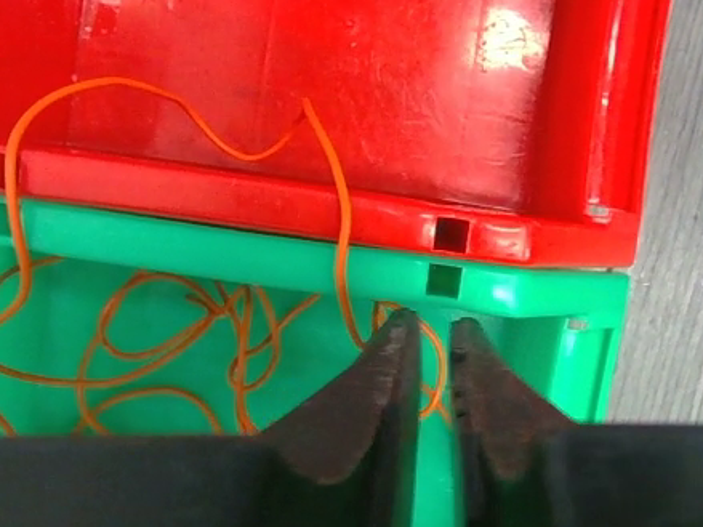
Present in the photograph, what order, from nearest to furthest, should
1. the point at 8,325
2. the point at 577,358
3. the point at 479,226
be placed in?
the point at 479,226, the point at 577,358, the point at 8,325

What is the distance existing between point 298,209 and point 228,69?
92mm

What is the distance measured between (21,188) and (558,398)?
13.4 centimetres

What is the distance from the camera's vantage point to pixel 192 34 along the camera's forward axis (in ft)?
0.707

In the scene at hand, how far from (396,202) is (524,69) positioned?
0.317 feet

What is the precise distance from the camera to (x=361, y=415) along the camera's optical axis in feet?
0.294

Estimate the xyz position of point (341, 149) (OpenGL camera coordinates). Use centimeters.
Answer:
(-0.2, 3.5, -21.7)

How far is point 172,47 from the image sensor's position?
0.216 meters

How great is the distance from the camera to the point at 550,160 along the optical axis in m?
0.198

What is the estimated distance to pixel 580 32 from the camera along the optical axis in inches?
7.28

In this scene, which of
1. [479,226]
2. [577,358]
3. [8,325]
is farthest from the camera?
[8,325]

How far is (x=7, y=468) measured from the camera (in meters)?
0.037

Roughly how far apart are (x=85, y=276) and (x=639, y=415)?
183 mm

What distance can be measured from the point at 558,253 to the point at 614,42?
0.060 meters

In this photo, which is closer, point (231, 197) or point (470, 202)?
point (231, 197)

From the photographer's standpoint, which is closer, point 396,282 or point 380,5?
point 396,282

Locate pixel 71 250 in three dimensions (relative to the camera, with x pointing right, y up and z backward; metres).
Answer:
(-0.056, 0.003, -0.147)

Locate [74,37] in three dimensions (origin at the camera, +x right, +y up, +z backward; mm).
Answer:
(-81, 67, -215)

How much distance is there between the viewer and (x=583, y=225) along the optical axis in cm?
16.4

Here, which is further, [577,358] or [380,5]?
[380,5]

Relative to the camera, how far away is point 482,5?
21.0 cm

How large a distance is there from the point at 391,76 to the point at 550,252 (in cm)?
9.2

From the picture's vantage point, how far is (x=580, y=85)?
180mm
